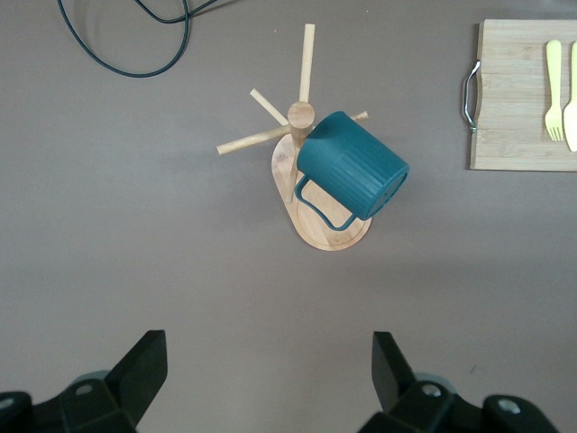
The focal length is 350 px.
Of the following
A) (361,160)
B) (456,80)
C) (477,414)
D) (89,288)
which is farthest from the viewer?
(89,288)

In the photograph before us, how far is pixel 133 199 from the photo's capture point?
61.2 centimetres

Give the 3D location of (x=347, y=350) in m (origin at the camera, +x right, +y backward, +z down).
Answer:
(0.101, -0.628, 0.234)

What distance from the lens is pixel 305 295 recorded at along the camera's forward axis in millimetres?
621

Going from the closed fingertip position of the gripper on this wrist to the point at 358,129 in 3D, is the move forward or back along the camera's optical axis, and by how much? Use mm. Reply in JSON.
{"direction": "forward", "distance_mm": 187}

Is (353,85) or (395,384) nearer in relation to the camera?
(395,384)

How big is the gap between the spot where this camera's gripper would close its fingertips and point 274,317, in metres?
0.475

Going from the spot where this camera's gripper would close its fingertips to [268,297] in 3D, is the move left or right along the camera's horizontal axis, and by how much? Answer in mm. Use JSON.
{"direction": "left", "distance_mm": 31}

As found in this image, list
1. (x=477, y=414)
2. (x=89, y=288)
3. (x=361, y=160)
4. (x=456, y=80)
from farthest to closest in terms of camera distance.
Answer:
(x=89, y=288)
(x=456, y=80)
(x=361, y=160)
(x=477, y=414)

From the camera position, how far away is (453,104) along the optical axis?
0.585 metres

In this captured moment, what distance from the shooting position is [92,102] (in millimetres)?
598

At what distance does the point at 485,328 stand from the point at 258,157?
0.504m

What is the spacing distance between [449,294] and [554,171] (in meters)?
0.273

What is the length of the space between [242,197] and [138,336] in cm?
31.8

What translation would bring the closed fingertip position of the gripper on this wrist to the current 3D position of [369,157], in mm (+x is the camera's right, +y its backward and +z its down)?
(85, -172, -123)

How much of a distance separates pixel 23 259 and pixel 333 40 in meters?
0.666

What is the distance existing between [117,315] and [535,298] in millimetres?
748

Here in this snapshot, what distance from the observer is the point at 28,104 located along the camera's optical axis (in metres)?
0.600

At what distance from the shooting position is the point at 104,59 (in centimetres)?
59.2

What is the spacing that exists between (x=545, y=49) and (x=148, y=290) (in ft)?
2.552

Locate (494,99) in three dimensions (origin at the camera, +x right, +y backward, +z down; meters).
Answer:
(0.332, -0.567, -0.197)

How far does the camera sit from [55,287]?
628 millimetres

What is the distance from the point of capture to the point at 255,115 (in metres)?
0.595

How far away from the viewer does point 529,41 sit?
55.7 centimetres

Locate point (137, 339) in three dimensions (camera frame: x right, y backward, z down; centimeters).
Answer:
(-28.1, -63.4, 21.8)

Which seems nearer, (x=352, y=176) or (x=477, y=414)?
(x=477, y=414)

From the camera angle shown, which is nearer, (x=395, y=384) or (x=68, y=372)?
(x=395, y=384)
